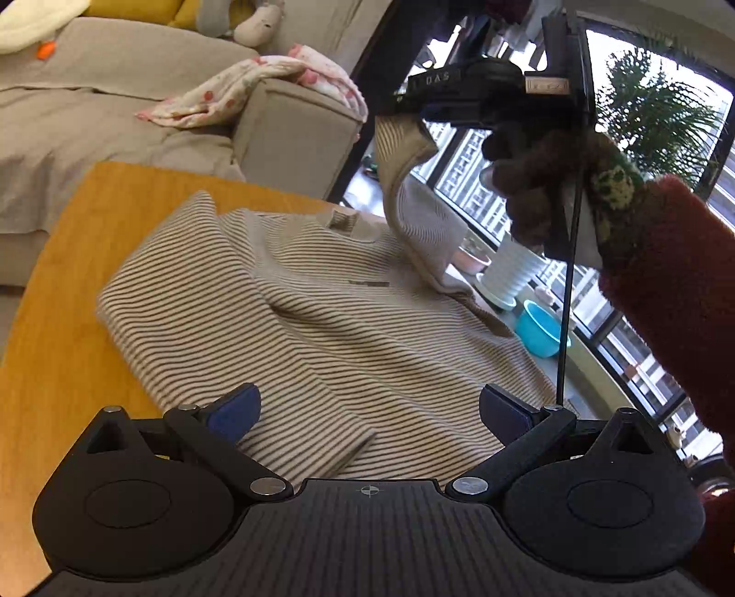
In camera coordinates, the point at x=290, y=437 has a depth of 16.3 cm.
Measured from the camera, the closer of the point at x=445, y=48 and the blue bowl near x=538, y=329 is the blue bowl near x=538, y=329.
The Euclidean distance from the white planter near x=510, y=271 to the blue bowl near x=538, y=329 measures 37.5 cm.
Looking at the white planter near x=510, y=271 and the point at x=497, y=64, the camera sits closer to the point at x=497, y=64.
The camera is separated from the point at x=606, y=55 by 136.9 cm.
